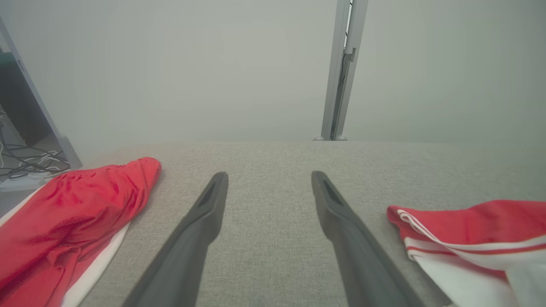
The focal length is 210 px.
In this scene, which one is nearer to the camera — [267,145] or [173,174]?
[173,174]

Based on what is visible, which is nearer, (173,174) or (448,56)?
(173,174)

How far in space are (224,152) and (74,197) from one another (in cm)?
20.4

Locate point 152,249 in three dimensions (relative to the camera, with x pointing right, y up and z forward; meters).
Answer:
(-0.116, -0.082, 0.199)

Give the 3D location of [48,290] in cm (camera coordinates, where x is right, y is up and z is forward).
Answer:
(-18.3, -10.3, 15.8)

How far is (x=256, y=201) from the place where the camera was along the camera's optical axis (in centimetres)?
25.0

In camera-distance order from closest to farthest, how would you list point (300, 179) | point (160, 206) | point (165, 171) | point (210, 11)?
point (160, 206) → point (300, 179) → point (165, 171) → point (210, 11)

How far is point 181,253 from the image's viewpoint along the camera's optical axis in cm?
6.3

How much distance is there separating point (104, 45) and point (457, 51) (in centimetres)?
97.6

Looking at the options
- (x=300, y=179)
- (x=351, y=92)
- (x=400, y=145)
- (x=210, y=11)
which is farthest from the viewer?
(x=351, y=92)

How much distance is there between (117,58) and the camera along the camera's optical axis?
594 millimetres

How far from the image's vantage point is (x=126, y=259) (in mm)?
191

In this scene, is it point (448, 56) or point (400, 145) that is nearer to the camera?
point (400, 145)

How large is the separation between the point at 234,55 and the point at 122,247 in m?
0.54

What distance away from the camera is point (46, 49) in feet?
1.92

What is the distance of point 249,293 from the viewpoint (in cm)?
16.4

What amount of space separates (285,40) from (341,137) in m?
0.34

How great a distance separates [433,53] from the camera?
543 mm

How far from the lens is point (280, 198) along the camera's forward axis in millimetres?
253

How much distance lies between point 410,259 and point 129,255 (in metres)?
0.26

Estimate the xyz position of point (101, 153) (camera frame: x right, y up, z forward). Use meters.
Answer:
(-0.663, 0.042, 0.792)

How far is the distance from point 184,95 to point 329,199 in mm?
675

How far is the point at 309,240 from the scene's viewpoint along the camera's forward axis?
0.661 feet
